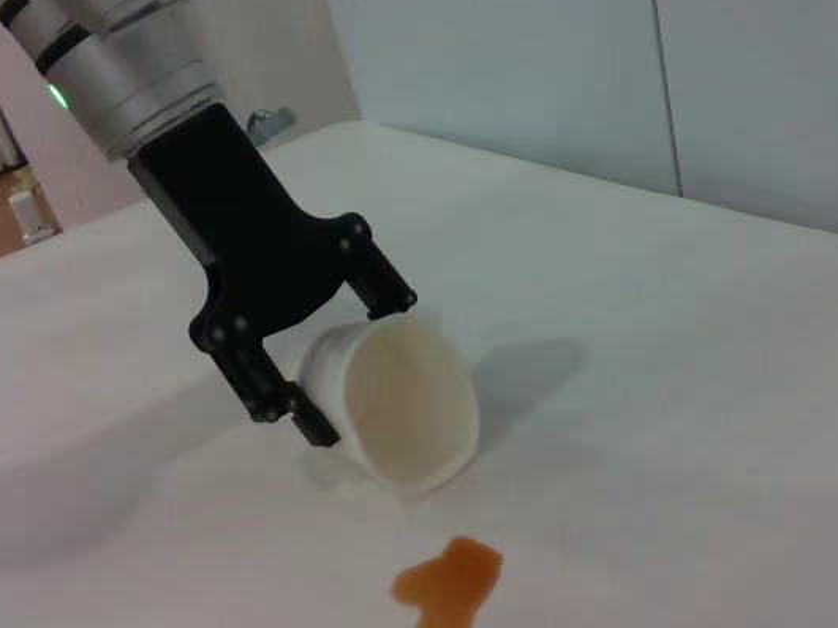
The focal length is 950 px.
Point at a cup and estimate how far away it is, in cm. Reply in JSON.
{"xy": [396, 408], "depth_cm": 42.6}
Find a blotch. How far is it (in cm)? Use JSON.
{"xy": [448, 575], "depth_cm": 37.6}
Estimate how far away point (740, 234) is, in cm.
57.5
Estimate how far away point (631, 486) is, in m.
0.40
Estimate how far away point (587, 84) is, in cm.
67.2
